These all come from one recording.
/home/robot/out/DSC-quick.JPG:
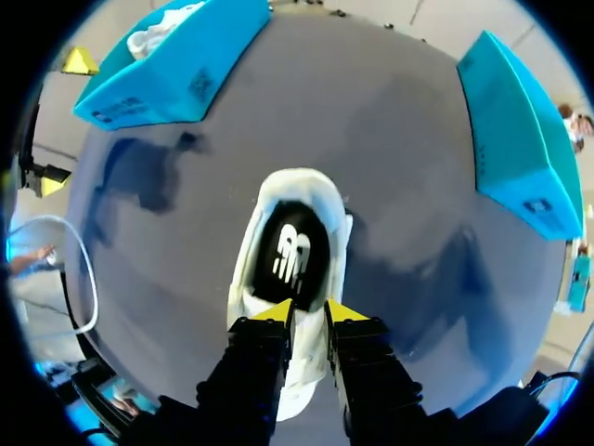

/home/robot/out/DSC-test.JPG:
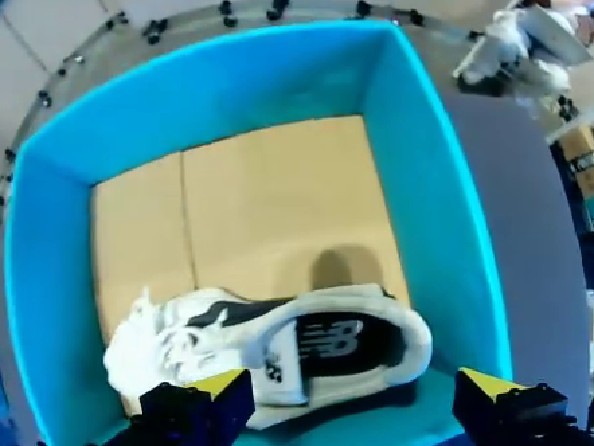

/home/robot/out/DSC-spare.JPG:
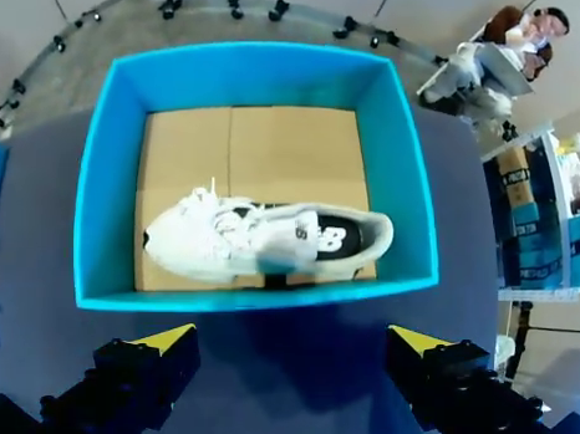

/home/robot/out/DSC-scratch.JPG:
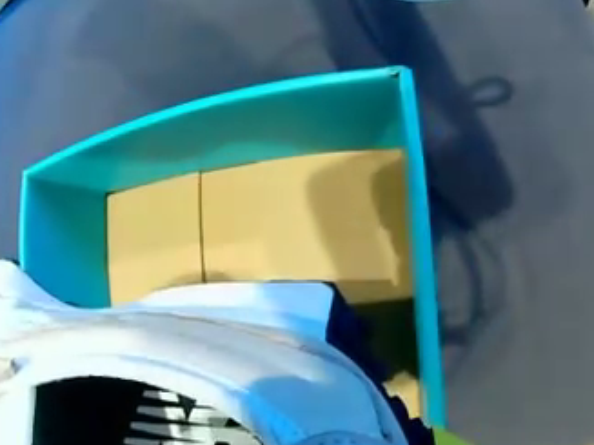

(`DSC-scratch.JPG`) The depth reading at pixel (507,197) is 13 in.
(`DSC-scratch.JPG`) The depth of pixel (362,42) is 15 in.
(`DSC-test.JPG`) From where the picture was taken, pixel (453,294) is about 7 in away.
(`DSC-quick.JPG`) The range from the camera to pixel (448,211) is 8 in.
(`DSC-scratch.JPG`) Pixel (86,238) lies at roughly 16 in from the camera.
